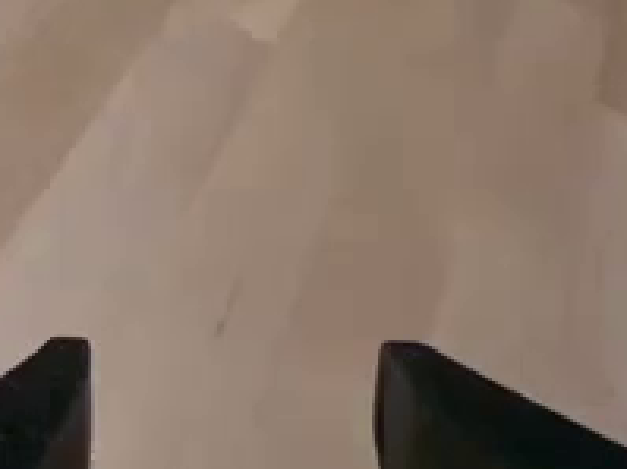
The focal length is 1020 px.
Operator: Depth to the surface at (1, 357), please. In cm, please.
Robot: 29.7 cm
Operator: Can you tell how far the surface at (203, 155) is from the camera (cm)?
Robot: 38.3 cm
Operator: Distance from camera to the surface at (540, 272) minus distance to the surface at (4, 322): what is it (cm)?
Robot: 10.1 cm
Operator: At what distance from the camera does the surface at (272, 385) appear (cm)?
Robot: 32.8 cm
Operator: Give me the direct distance from the surface at (203, 155) to the surface at (4, 322). In cm, please.
Robot: 11.0 cm
Operator: From where this photo was taken, how far away is the surface at (294, 92) (cm)?
Robot: 42.5 cm
Operator: Depth reading at the surface at (64, 96) (cm)?
Robot: 37.7 cm
Operator: Let me check the distance from the surface at (64, 96) to the surface at (294, 92). In cm, please.
Robot: 9.8 cm
